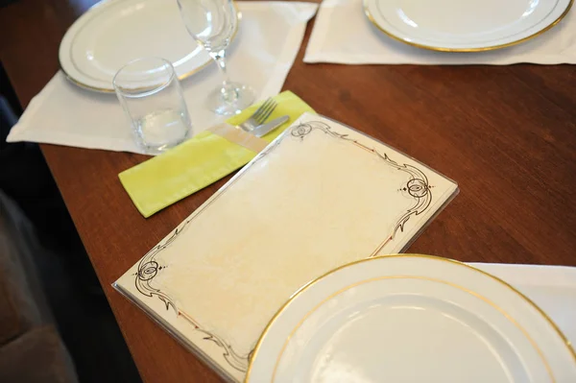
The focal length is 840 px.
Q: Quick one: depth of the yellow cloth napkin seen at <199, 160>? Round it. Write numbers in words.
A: eighty-six centimetres
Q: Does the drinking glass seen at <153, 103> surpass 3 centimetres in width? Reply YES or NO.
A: YES
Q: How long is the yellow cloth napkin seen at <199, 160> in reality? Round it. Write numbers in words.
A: twenty centimetres
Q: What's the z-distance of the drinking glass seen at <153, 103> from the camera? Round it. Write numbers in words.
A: ninety centimetres
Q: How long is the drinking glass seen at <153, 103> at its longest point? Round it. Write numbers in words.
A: ten centimetres
